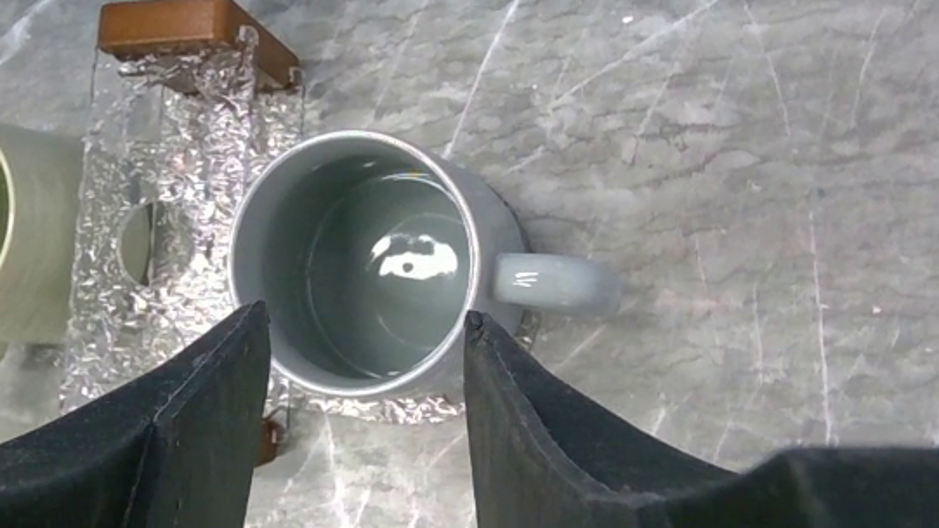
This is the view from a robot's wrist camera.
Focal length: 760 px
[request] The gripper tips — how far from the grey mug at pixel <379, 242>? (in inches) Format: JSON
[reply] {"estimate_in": 7.6}
